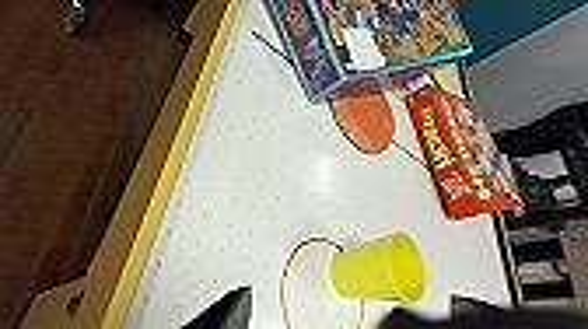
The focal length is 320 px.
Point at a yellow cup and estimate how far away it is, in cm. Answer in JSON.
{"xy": [376, 267], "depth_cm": 31.5}
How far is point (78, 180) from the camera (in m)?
0.916
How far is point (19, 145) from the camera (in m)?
0.855
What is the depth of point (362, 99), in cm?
52.9
